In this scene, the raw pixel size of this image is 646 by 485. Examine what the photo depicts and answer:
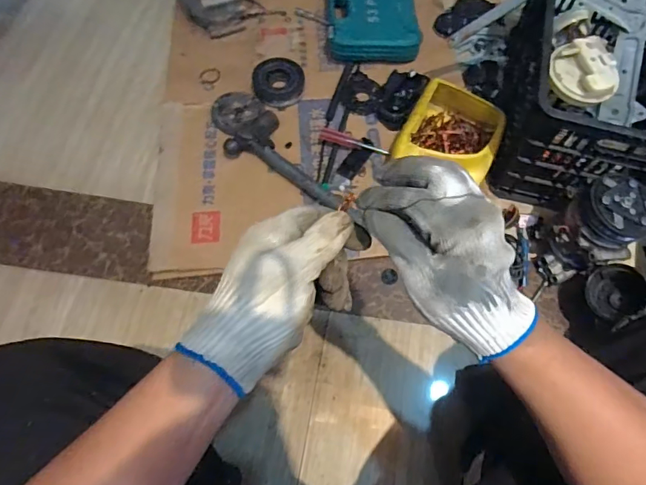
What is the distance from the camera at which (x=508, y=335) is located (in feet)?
0.972

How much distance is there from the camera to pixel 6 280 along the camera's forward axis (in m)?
0.879

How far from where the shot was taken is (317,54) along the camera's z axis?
1027mm

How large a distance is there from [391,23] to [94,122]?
647 mm

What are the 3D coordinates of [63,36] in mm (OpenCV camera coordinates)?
(-570, -468, 1125)

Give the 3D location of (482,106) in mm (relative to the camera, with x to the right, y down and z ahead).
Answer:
(322, -271, 856)

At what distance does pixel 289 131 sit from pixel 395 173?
67.6cm

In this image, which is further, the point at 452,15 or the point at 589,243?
the point at 452,15

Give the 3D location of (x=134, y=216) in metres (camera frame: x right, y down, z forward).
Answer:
(-0.330, -0.050, 0.902)

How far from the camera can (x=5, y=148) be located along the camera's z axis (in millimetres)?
987

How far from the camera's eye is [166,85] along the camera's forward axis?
3.330 ft

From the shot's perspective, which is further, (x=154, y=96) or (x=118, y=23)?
(x=118, y=23)

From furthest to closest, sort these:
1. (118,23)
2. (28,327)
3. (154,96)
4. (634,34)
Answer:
(118,23), (154,96), (28,327), (634,34)

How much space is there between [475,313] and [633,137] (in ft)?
1.745

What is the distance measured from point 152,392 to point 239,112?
0.759 metres

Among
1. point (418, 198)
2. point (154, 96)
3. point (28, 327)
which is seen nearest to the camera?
point (418, 198)

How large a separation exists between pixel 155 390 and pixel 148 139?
0.763 metres

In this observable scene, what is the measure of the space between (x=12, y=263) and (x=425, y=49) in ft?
2.972

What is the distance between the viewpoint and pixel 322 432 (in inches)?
29.70

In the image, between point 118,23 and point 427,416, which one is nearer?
point 427,416

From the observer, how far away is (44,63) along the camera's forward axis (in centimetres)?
109.3

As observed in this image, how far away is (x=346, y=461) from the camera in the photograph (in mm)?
737

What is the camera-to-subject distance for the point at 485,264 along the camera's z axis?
0.910 ft
